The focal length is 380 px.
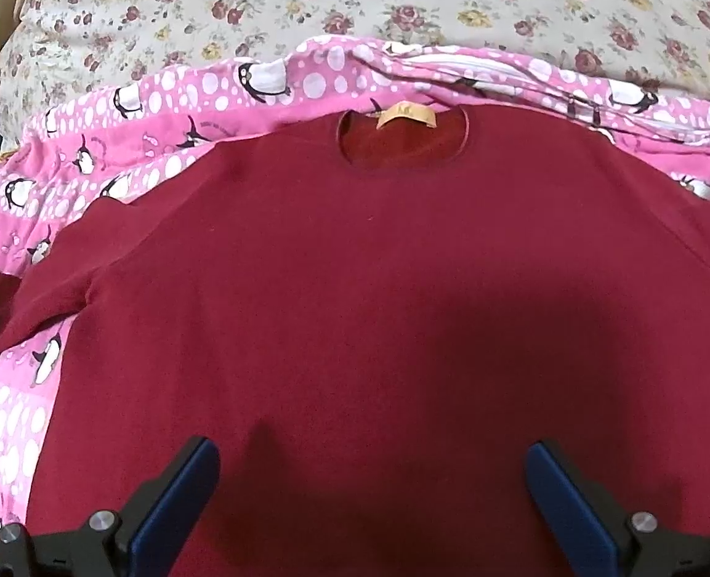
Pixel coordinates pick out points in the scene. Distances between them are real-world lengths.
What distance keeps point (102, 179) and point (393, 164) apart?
36.4cm

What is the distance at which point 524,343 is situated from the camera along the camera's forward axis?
13.3 centimetres

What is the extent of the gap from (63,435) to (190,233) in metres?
0.14

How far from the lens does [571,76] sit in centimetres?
23.4

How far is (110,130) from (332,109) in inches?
11.27

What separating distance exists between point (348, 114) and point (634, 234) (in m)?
0.23

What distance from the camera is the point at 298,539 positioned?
0.10 meters

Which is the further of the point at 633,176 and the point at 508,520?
the point at 633,176

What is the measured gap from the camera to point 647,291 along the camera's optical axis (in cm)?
13.2

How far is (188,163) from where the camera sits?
13.35 inches

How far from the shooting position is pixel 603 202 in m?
0.18

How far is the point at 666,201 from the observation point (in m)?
0.17

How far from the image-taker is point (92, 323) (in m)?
0.18

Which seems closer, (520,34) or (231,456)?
(231,456)

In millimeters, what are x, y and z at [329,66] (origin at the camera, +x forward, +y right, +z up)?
(278, -23, 188)

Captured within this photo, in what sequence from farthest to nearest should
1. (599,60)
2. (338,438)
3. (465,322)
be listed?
(599,60) > (465,322) > (338,438)

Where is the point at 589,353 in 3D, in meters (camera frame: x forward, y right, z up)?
(0.123, 0.090, -0.023)

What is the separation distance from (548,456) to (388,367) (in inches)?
2.66

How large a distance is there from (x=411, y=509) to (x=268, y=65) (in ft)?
1.07

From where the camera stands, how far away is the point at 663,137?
22.1 centimetres

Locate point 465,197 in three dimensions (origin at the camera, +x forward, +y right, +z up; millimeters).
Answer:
(201, 61, 52)

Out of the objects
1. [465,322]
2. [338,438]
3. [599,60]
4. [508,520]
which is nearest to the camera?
[508,520]

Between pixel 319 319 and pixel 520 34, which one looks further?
pixel 520 34
